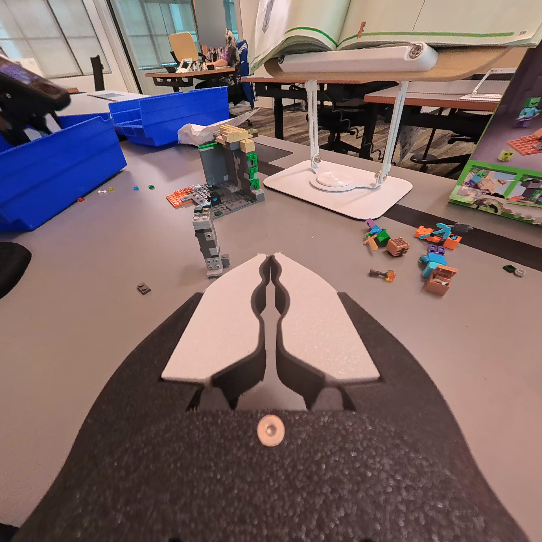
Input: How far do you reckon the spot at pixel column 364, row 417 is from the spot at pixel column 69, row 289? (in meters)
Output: 0.317
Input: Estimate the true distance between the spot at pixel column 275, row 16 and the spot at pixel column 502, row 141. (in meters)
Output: 0.337
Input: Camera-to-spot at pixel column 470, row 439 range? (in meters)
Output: 0.139
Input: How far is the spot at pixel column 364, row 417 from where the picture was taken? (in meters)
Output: 0.052
